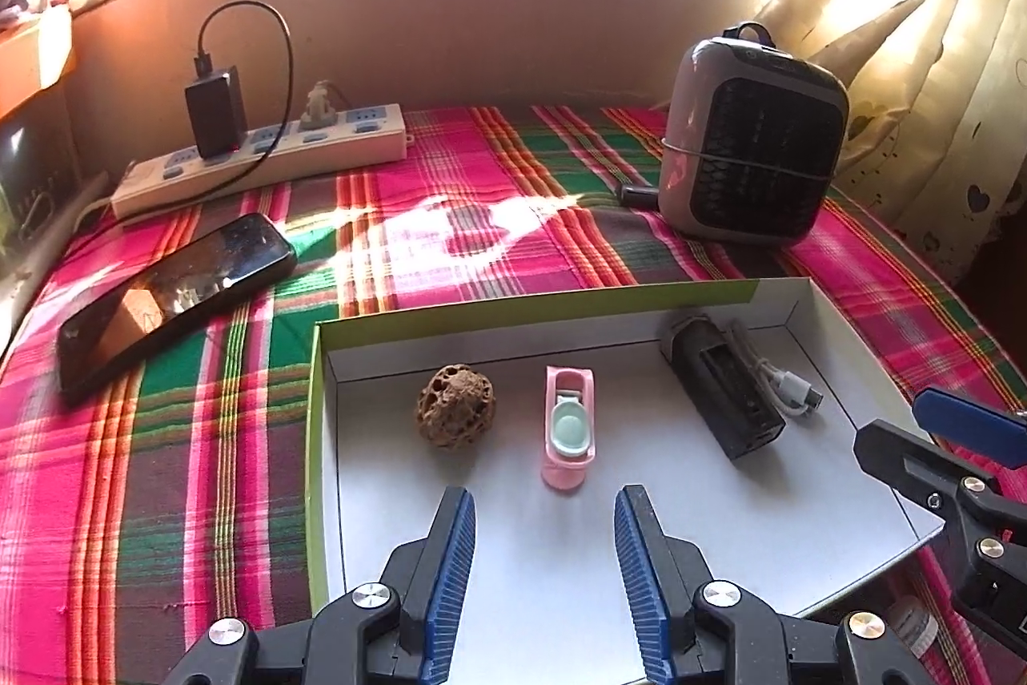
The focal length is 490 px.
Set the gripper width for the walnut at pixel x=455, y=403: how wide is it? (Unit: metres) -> Best guess: 0.027 m.
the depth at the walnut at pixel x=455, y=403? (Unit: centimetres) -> Maybe 16.7 cm.
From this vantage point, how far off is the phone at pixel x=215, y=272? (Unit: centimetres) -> It's 22.5 cm away.
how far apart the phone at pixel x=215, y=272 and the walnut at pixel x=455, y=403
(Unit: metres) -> Just about 0.175 m.
